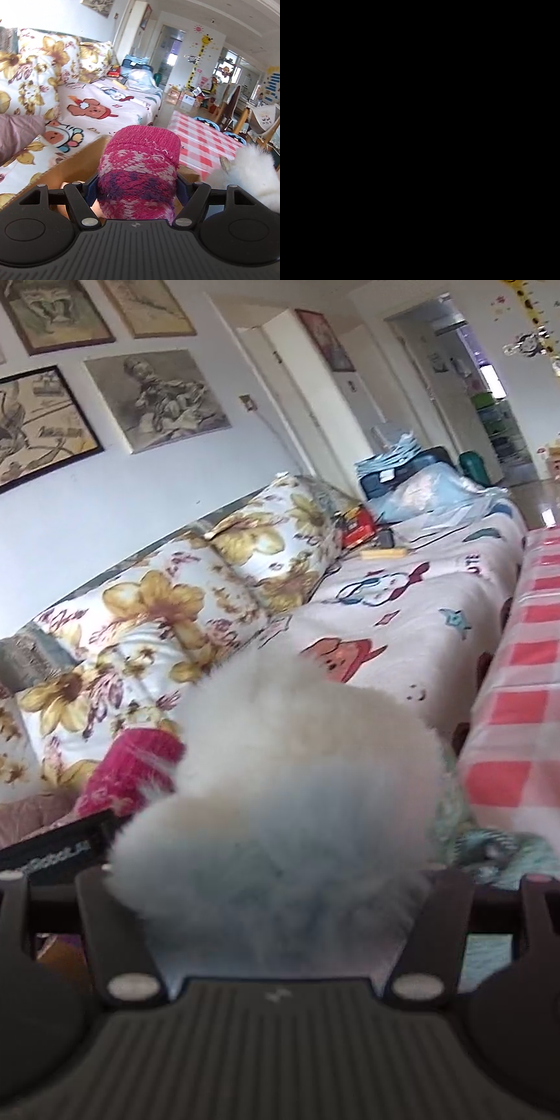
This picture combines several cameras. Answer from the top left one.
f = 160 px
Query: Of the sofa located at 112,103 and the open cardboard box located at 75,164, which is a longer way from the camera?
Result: The sofa.
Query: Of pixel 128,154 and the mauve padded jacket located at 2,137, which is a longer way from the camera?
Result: The mauve padded jacket located at 2,137.
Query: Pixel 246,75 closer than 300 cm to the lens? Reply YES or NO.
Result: NO.
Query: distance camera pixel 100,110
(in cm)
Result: The camera is 88.2 cm from pixel 100,110.
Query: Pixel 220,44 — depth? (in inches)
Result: I'd say 132.2 in.
